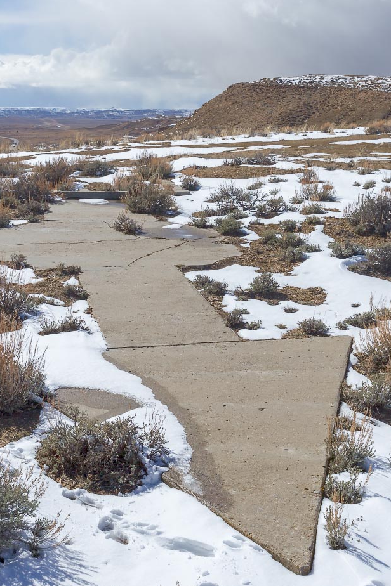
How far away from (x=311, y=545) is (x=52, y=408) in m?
1.96

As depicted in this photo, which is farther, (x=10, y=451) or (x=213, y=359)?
(x=213, y=359)

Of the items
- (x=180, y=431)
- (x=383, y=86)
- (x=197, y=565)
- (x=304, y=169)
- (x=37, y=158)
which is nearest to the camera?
(x=197, y=565)

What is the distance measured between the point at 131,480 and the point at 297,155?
601 inches

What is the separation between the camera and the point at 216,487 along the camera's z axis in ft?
10.8

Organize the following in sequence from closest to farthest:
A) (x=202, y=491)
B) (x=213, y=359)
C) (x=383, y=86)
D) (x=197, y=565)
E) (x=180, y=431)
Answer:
(x=197, y=565)
(x=202, y=491)
(x=180, y=431)
(x=213, y=359)
(x=383, y=86)

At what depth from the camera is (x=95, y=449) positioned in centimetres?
346

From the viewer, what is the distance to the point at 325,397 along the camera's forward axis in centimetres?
426

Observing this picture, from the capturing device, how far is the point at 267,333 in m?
5.63

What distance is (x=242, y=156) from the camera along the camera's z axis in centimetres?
1639

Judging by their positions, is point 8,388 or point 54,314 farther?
point 54,314

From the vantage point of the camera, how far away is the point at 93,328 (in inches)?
215

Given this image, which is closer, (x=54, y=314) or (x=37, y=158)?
(x=54, y=314)

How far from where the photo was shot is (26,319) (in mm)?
5562

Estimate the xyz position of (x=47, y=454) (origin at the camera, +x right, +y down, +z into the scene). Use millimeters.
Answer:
(-859, 940, 3461)

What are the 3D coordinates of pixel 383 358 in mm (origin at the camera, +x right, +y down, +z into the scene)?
(1553, 543, 4919)

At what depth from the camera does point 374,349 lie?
496 centimetres

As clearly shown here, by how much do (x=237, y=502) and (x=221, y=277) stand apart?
423 cm

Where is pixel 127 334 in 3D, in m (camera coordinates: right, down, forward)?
(-0.61, 0.37, 5.33)

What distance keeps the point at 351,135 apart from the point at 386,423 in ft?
78.1

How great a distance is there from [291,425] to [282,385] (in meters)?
0.58

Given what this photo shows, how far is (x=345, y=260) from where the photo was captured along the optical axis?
7562 mm

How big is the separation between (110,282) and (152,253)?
1379 millimetres
